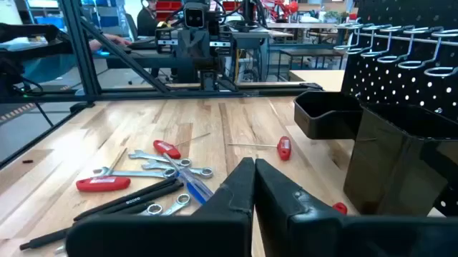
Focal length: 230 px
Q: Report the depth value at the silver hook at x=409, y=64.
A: 339 mm
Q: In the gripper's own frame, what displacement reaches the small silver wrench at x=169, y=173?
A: Left 107 mm, down 133 mm, forward 211 mm
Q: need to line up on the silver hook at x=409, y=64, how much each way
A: Right 251 mm, up 26 mm
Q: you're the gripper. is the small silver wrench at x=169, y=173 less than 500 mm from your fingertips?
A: Yes
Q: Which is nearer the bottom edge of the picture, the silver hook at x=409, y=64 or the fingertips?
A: The fingertips
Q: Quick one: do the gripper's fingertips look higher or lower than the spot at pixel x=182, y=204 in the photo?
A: Higher
